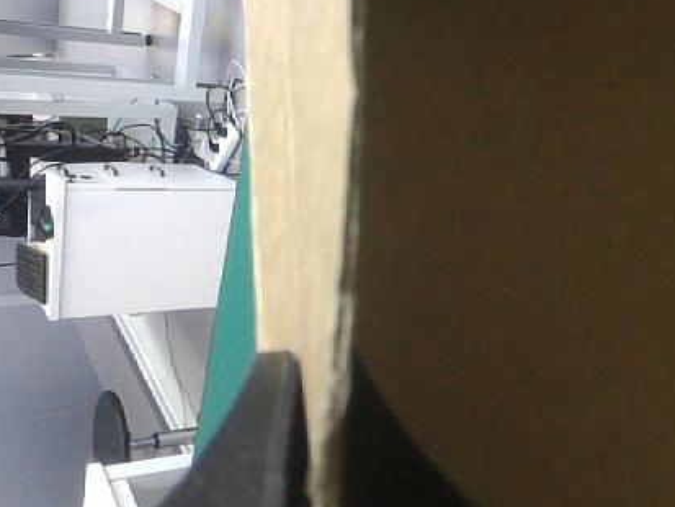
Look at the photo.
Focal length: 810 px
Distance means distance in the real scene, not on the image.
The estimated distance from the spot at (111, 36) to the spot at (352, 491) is 10.5 feet.
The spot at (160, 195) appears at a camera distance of 7.3 feet.
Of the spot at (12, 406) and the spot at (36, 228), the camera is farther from the spot at (12, 406).
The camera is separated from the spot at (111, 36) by 10.0 feet.
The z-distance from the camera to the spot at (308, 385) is 0.3 feet.
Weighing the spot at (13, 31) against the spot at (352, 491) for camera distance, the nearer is the spot at (352, 491).
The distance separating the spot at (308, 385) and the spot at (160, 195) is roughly 7.2 feet.
